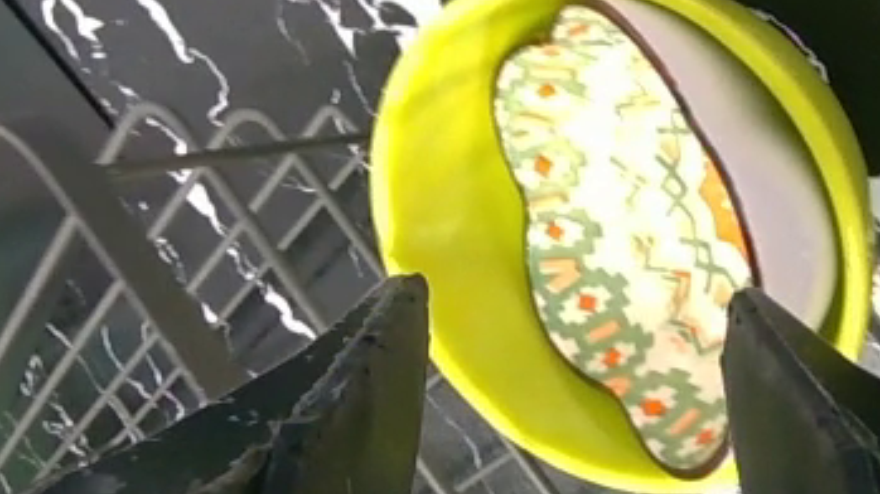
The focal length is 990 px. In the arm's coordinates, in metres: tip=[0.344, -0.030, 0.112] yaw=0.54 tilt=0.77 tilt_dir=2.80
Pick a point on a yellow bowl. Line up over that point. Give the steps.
Yellow bowl: pixel (475, 275)
Going straight down, the gripper lands at: (721, 201)
Error right in the image ≈ -0.063 m
Error up in the image ≈ -0.029 m
Image right, in the arm's axes = (cos(yaw), sin(yaw)) = (cos(0.54), sin(0.54)) = (0.858, 0.514)
Image up, in the arm's axes = (-sin(yaw), cos(yaw)) = (-0.514, 0.858)
Move = error right × image right + error up × image up = -0.063 × (0.858, 0.514) + (-0.029) × (-0.514, 0.858) = (-0.039, -0.057) m
Target = tip + move = (0.344, -0.030) + (-0.039, -0.057) = (0.305, -0.087) m
Length of the move = √((-0.039)² + (-0.057)²) = 0.069 m
Lined up before moving (within 0.02 m)? 0.069 ≥ 0.02, so no
